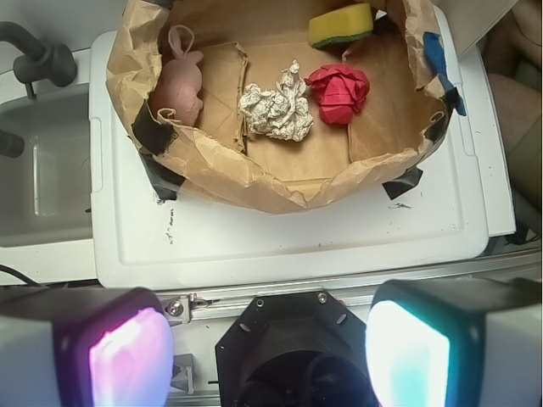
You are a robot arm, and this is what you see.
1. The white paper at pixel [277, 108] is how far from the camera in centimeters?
24.6
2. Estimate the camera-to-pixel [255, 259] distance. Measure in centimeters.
28.1
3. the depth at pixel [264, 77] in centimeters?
29.3
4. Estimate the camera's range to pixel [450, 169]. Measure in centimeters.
27.9
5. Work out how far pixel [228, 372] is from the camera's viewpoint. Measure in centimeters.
25.8
